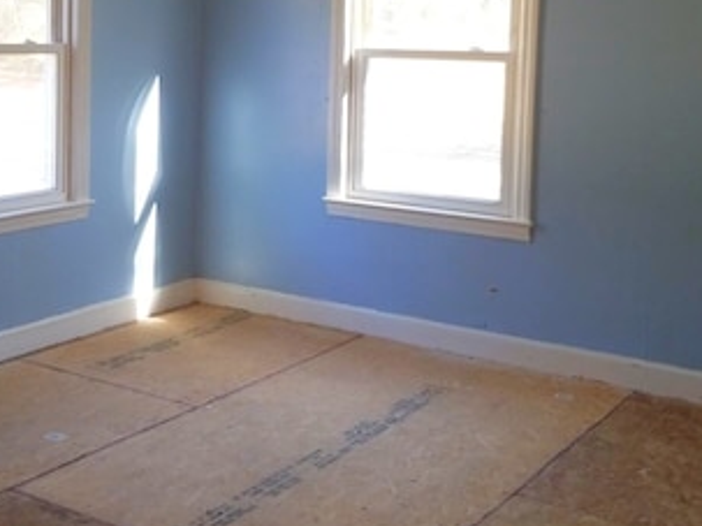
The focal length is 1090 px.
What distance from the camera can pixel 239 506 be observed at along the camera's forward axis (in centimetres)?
341

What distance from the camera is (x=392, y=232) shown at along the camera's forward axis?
5062mm

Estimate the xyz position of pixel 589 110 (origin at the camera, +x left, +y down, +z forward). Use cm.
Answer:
(-97, -63, 450)

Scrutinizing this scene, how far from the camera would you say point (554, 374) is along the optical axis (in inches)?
187

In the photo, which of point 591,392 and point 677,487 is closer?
point 677,487

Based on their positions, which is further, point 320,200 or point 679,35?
point 320,200

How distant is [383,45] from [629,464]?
2.16 meters

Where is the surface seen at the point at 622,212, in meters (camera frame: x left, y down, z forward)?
(-1.09, -0.21, 4.51)

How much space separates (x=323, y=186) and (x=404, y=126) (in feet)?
1.63

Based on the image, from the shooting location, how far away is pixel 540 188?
15.3ft

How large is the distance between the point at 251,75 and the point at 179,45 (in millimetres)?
385

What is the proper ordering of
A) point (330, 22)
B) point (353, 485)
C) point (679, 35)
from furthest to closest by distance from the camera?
point (330, 22) > point (679, 35) > point (353, 485)

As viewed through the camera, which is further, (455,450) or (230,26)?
(230,26)

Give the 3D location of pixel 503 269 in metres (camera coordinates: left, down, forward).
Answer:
(-0.66, 0.02, 4.81)

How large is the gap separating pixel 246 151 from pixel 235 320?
83 cm

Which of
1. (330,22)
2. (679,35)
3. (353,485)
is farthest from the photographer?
(330,22)

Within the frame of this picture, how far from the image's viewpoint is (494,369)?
15.7 feet

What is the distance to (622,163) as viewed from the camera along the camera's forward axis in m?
4.48

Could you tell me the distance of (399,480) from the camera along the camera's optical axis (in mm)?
3658

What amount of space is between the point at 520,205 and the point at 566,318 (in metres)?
0.51

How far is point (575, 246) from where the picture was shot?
4.64 m

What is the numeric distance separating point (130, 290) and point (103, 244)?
0.32 m

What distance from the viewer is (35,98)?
4.60 meters
